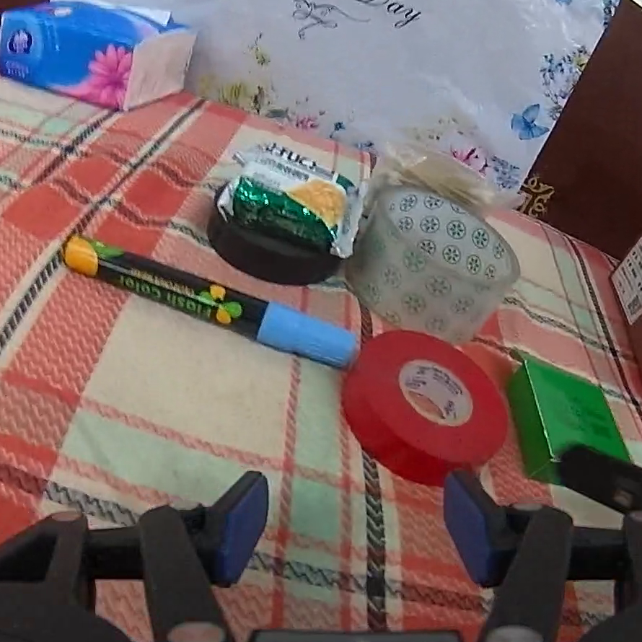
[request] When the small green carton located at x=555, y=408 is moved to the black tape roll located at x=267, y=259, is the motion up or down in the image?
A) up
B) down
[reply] A) up
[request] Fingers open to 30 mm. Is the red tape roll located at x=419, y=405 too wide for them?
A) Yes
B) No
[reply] A) Yes
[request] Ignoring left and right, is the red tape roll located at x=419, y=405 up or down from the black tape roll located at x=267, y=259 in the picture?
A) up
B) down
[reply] B) down
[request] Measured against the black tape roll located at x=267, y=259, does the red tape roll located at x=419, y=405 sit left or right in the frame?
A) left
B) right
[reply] B) right
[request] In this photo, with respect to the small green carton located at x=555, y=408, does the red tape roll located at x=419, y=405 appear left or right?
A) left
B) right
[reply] A) left
